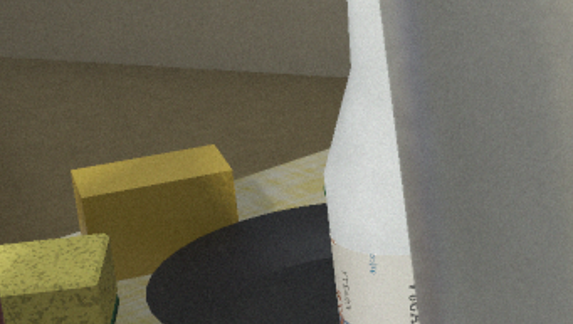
Find which of pixel (473, 172) and pixel (101, 239) lies farther from the camera.
=> pixel (101, 239)
Find which of pixel (434, 279) and the block at (155, 205) lies farther from the camera.
=> the block at (155, 205)
How long would a straight line from the block at (155, 205) to pixel (192, 237) be in centimetres?
=> ~2.8 cm
Can you measure pixel (140, 291) to pixel (434, 279) in centimetres?
=> ~63.6 cm
Can you tell if pixel (204, 304) is more than 200 cm away from the camera?
=> nope
Compute the depth of pixel (140, 291) in camera coordinates. (in centimetres)
=> ~87.0 cm
How far does the camera sit from pixel (224, 304) in centimetres?
=> ~82.6 cm
how far is pixel (101, 239) from pixel (224, 304) in real life
(in centimetres)
=> ~7.2 cm
